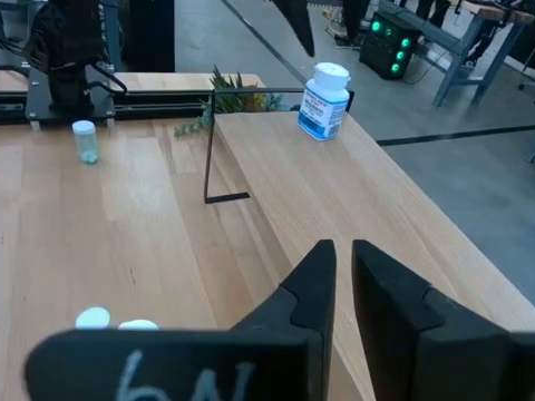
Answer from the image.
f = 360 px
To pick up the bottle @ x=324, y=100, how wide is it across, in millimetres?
55 mm
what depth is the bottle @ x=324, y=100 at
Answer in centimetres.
42.8 cm
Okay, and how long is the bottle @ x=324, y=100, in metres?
0.093 m
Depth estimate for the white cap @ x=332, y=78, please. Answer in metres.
0.418 m
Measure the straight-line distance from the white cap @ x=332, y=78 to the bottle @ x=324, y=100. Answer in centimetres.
2.7 cm
